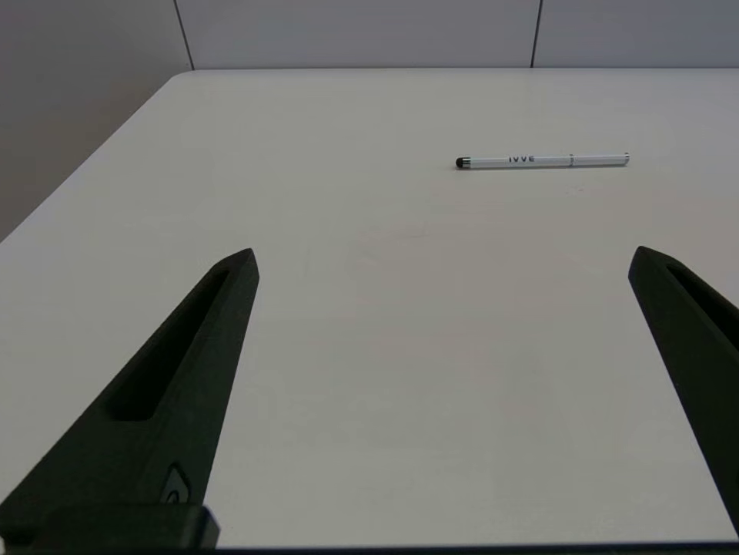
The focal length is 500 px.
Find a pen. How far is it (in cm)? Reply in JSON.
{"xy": [513, 163], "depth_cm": 40.5}
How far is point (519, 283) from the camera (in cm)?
29.7
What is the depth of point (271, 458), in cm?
21.2
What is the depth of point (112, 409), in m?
0.074
